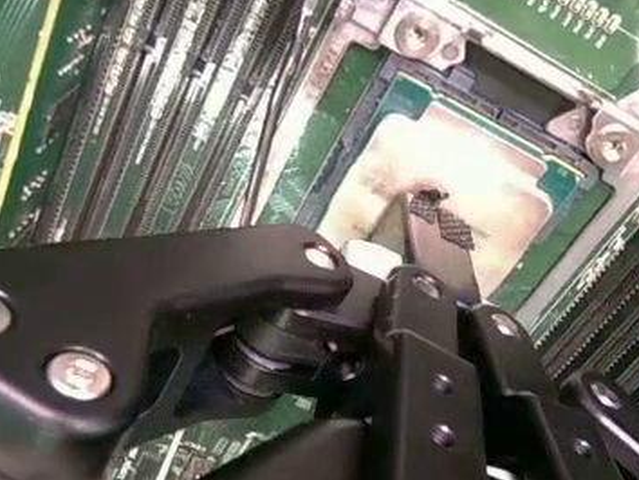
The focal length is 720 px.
What's the camera depth reading for the surface at [365, 287]?
(A) 6.8 cm
(B) 12.9 cm
(C) 1.9 cm
(D) 3.6 cm
Answer: B
From the camera, how far is the surface at [609, 89]?
(A) 14.2 cm
(B) 23.0 cm
Answer: A
How far apart are the cpu at [490, 174] and the surface at [365, 287] in real space, point to point?
(A) 1.0 cm
(B) 3.9 cm
(C) 1.9 cm
Answer: B
Please tell me the depth of the cpu at [490, 174] as seen from the camera.
(A) 14.7 cm
(B) 27.0 cm
Answer: A
How far from the camera would you say the surface at [634, 450] is?
(A) 2.3 cm
(B) 5.0 cm
(C) 1.1 cm
(D) 10.7 cm
Answer: D
depth of the surface at [112, 325]
(A) 4.4 cm
(B) 8.1 cm
(C) 15.0 cm
(D) 2.4 cm
Answer: B
Estimate, in the real 3D scene, the distance from the surface at [609, 89] to the surface at [112, 325].
(A) 16.1 cm
(B) 10.9 cm
(C) 23.8 cm
Answer: B
Relative to the camera, is the surface at [511, 147] farther off than the surface at [18, 313]?
(A) No
(B) Yes
Answer: B
